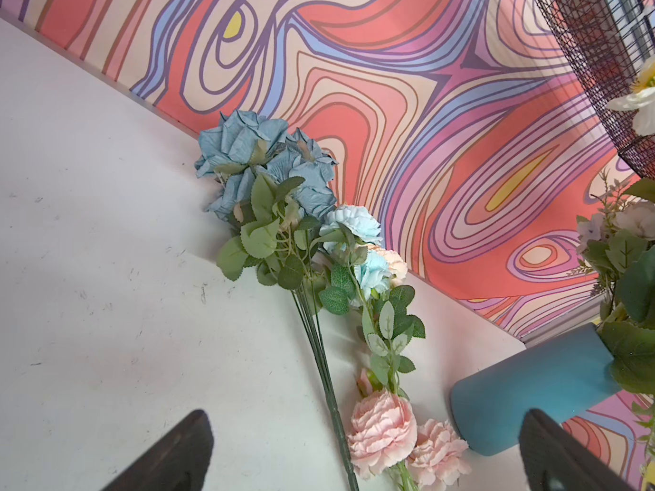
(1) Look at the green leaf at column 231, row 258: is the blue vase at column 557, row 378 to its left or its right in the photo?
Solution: Right.
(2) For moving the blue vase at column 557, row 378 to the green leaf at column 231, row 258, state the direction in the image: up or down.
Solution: Up.
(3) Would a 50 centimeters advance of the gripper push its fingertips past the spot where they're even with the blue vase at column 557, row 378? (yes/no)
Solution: Yes.
